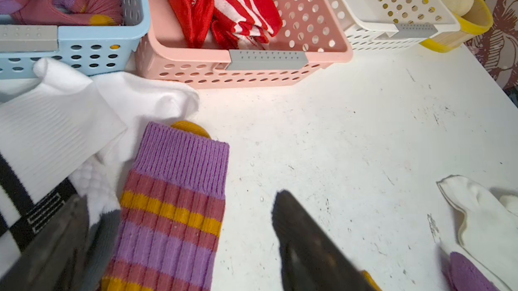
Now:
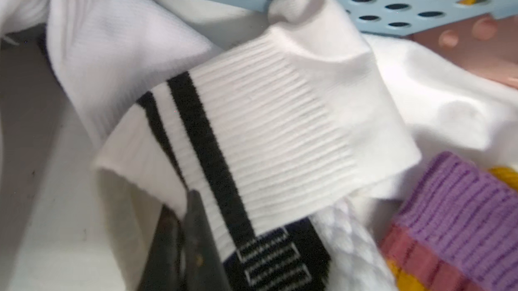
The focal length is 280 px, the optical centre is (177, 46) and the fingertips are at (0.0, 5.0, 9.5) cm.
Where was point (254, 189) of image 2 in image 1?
[29, 175]
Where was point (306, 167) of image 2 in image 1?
[58, 152]
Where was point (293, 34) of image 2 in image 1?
[46, 84]
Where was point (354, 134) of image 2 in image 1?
[84, 126]
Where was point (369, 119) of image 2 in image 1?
[90, 116]
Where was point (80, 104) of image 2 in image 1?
out of view
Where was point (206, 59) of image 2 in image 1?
out of view
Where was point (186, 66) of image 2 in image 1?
out of view
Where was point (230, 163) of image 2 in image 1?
[11, 164]
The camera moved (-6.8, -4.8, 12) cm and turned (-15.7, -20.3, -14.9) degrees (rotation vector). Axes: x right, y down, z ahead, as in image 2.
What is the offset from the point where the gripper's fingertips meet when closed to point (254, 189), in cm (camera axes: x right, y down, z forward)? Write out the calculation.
In image 1: (29, 175)
Lens distortion: small
Corrected for the turn = (29, 175) rotated by (15.7, 20.3, 14.9) degrees = (131, 59)
Shift in y = 59 - 189 = -130 px
Pixels from centre = 59 - 46 = 13 px
Depth = (focal length × move down - pixels from centre × move ahead) / shift = (280 × (-4.8) - 13 × 12) / (-130) = (-1344 - 156) / (-130) = -1500 / (-130) = 11.5 cm
Right of the camera ≈ 3.2 cm
Down from the camera ≈ 5.5 cm
Offset = (right, down, depth) - fingertips = (3.2, 5.5, 11.5) - (0.0, 5.0, 9.5) = (3.2, 0.5, 2.0) cm
Between the fingers? no
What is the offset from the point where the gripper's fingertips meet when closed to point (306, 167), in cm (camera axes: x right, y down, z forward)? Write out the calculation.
In image 1: (58, 152)
Lens distortion: small
Corrected for the turn = (58, 152) rotated by (15.7, 20.3, 14.9) degrees = (156, 48)
Shift in x = 156 - 306 = -150 px
Pixels from centre = 156 - 177 = -21 px
Depth = (focal length × move right - pixels from centre × move ahead) / shift = (280 × (-6.8) - (-21) × 12) / (-150) = (-1904 - (-252)) / (-150) = -1652 / (-150) = 11.0 cm
Right of the camera ≈ 5.1 cm
Down from the camera ≈ 4.5 cm
Offset = (right, down, depth) - fingertips = (5.1, 4.5, 11.0) - (0.0, 5.0, 9.5) = (5.1, -0.5, 1.5) cm
Between the fingers? no
